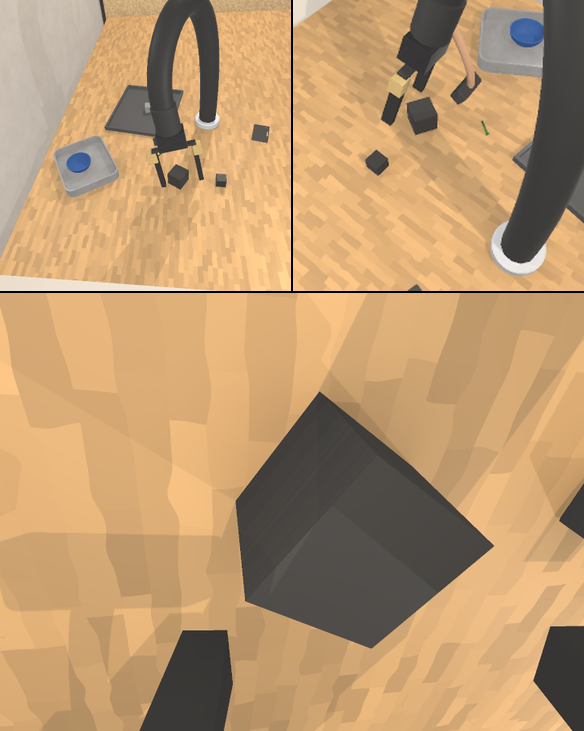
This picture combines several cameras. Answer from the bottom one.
Q: Is the block located at (347, 531) nearer to the camera than the surface at (14, 482), or the other way round?
A: It's the block located at (347, 531).
Q: Who is nearer to the camera, the surface at (516, 380) or the surface at (45, 649)?
A: The surface at (516, 380), it seems.
Q: Quick one: depth of the surface at (102, 359)?
A: Roughly 92 millimeters.
Q: Could you tell me how far apart the block located at (347, 531) and the surface at (84, 403) really are?
A: Approximately 81 millimeters.
Q: distance camera the surface at (466, 726)
A: 278 millimeters from the camera.
Q: Can you measure the surface at (102, 359) to the surface at (14, 482)?
A: About 48 millimeters apart.
Q: please estimate depth for the surface at (84, 403)
A: 97 millimeters or so.
